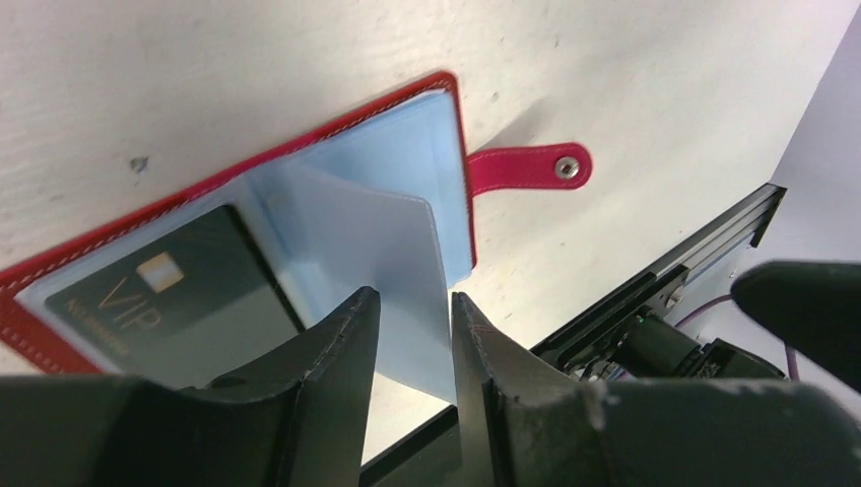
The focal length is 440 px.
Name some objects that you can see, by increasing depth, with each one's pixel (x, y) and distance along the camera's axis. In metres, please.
- black VIP card: [210, 266], 0.140 m
- red leather card holder: [563, 165], 0.186 m

